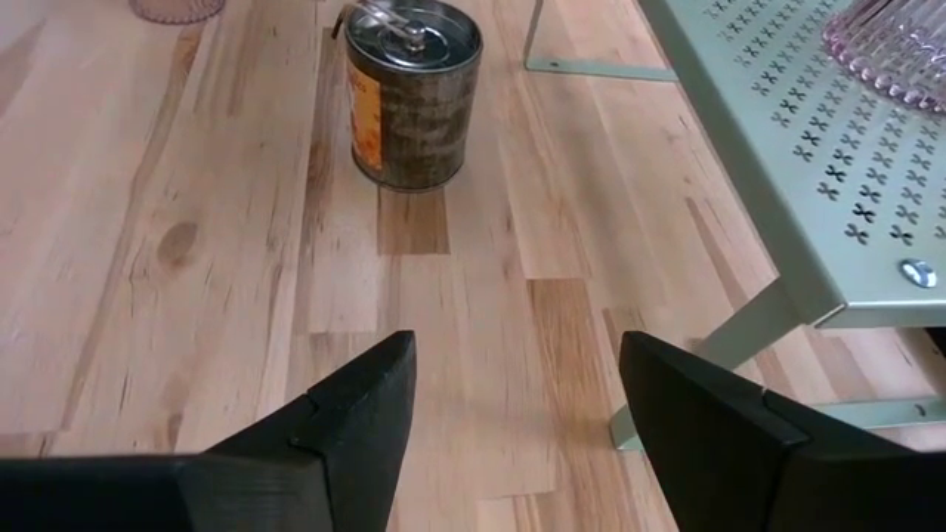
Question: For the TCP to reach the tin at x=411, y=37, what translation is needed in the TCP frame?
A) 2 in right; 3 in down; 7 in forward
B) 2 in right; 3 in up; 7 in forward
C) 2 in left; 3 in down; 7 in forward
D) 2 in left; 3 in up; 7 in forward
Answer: D) 2 in left; 3 in up; 7 in forward

